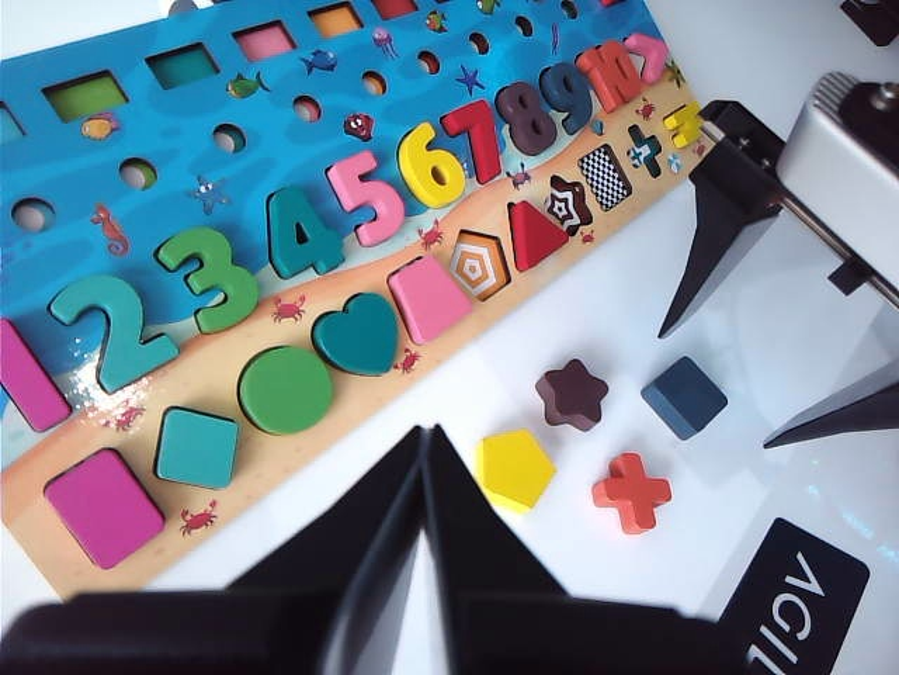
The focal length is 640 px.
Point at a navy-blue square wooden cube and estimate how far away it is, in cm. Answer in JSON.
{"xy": [681, 394], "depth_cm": 33.5}
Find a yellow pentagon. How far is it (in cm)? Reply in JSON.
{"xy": [513, 470], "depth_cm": 27.4}
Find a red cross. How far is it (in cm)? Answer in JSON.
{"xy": [635, 492], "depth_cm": 30.0}
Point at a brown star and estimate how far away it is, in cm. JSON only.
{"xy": [569, 393], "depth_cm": 30.7}
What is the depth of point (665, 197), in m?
0.406
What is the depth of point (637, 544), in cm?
31.7
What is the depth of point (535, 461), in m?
0.281
